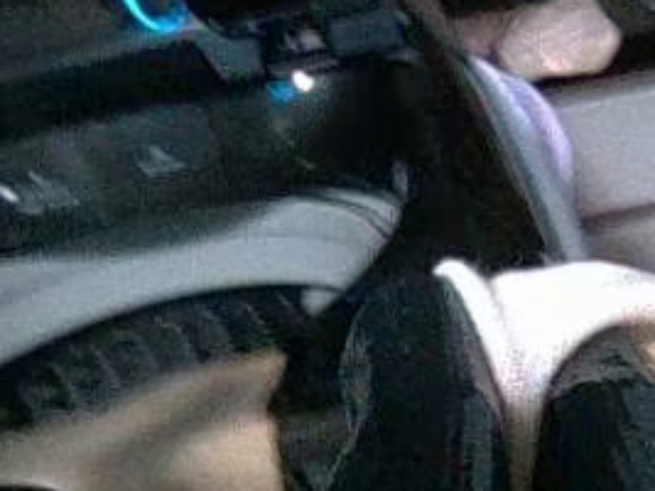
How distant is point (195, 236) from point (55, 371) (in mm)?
182

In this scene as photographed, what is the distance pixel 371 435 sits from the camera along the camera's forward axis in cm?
7.2

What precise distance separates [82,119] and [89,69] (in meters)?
0.035

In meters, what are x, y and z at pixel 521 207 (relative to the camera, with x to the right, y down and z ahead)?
(0.078, -0.015, 0.393)

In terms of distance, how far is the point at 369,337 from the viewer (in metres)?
0.085

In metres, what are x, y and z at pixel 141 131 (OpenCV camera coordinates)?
(-0.122, -0.075, 0.672)

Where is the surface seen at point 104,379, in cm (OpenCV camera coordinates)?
(-17.5, 10.6, 80.4)

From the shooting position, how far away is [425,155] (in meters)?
0.473

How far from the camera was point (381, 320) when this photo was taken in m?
0.087

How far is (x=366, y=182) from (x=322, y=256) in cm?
6.0

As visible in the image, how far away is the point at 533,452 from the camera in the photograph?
7.8 cm

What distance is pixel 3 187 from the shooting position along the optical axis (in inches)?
27.81

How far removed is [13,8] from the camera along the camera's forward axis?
0.643 m

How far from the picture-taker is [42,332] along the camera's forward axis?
78.8 centimetres

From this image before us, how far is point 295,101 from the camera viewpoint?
0.637 metres

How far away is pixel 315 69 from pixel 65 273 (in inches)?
10.27
